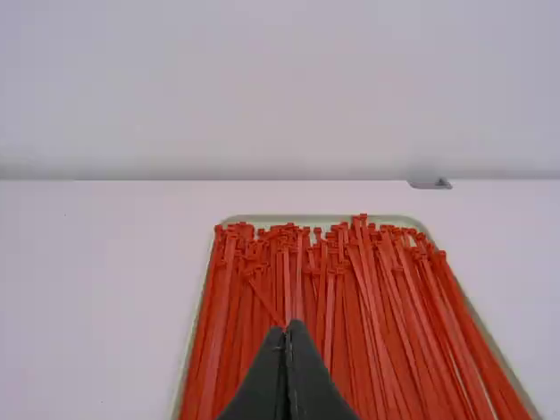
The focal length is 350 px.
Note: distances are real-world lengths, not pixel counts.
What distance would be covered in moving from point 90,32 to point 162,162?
20.1 cm

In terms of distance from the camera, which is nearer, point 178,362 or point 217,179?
point 178,362

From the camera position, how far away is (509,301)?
13.55 inches

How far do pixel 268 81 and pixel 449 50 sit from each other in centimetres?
26.6

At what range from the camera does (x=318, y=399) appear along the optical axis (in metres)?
0.057

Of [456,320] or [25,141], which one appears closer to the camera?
[456,320]

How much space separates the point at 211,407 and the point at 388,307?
18.0 cm

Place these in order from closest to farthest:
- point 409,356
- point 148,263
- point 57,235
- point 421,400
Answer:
1. point 421,400
2. point 409,356
3. point 148,263
4. point 57,235

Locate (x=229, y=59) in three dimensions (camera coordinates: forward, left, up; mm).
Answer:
(501, 73, 215)

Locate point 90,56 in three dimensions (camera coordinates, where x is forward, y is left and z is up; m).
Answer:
(0.494, 0.267, 0.216)

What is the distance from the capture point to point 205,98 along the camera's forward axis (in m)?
0.528

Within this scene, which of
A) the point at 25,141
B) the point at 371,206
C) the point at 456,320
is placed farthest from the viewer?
the point at 25,141

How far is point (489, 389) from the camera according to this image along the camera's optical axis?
0.858ft

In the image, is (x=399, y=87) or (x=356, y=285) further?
(x=399, y=87)

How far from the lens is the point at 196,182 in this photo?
558mm

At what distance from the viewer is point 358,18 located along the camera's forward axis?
1.569ft

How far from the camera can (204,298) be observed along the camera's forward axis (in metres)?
0.336

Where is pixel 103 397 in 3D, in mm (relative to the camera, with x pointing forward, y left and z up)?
(260, 133, -141)

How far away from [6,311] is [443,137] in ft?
2.013

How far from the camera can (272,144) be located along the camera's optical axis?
56.5 cm

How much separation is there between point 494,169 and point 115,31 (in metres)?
0.631

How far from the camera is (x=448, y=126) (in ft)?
1.819

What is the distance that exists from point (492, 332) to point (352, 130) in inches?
13.81
